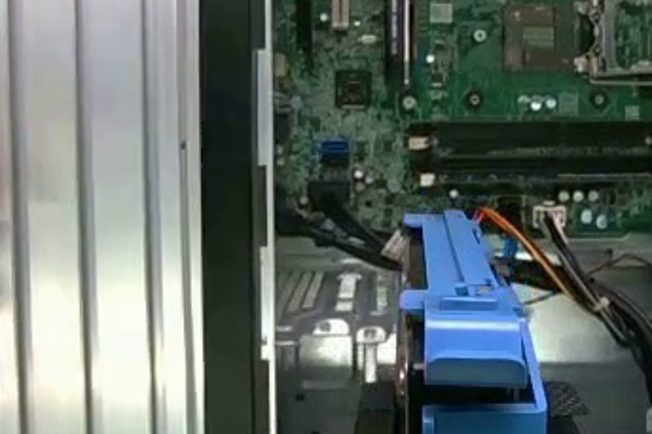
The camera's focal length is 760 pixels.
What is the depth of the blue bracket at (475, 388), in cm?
13.3
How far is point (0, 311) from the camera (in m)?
0.452
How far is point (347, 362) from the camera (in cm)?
45.9
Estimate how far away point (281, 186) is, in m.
0.438
